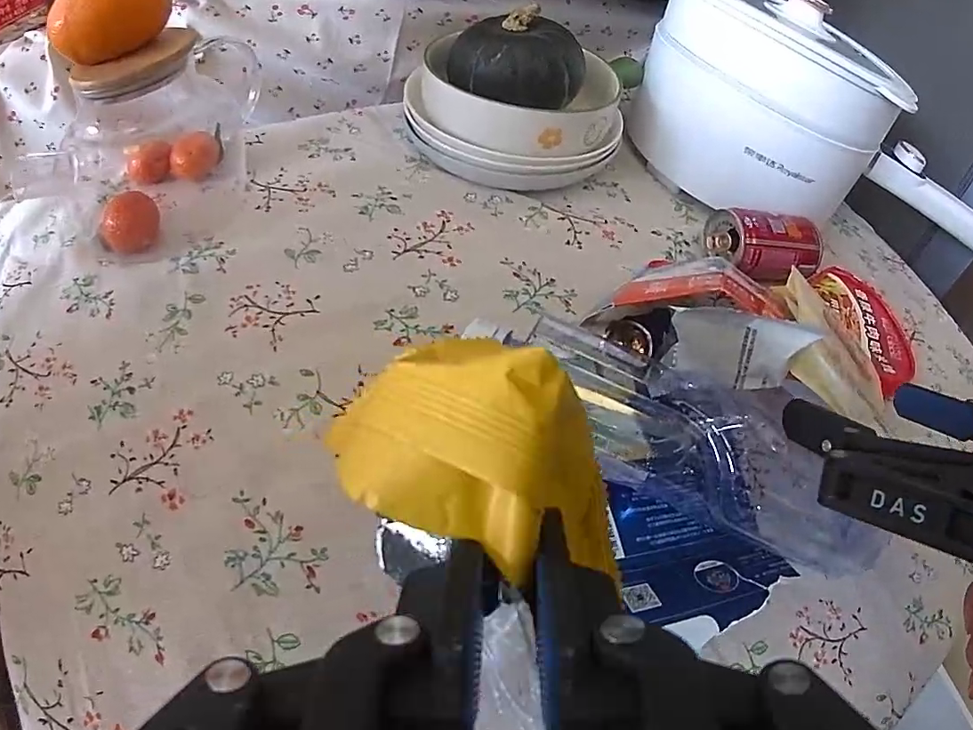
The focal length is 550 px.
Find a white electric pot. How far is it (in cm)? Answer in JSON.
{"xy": [755, 106], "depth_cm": 33.1}
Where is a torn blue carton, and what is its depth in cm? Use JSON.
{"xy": [681, 567], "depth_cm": 23.9}
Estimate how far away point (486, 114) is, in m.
0.33
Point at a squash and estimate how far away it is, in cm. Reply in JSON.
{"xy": [518, 58], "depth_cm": 32.4}
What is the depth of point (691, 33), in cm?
33.6
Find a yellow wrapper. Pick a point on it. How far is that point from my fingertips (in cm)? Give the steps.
Where the fingertips would meet: pixel (507, 530), depth ≈ 13.1 cm
Yellow wrapper: pixel (469, 439), depth ≈ 11.2 cm
Forward = object depth - fingertip depth = 11.2 - 13.1 = -1.9 cm
Right of the fingertips ≈ -0.8 cm
Down from the fingertips ≈ -2.4 cm
Straight-line distance = sqrt(forward^2 + right^2 + down^2) = sqrt((-1.9)^2 + (-0.8)^2 + (-2.4)^2) = 3.2 cm
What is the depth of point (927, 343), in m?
0.40
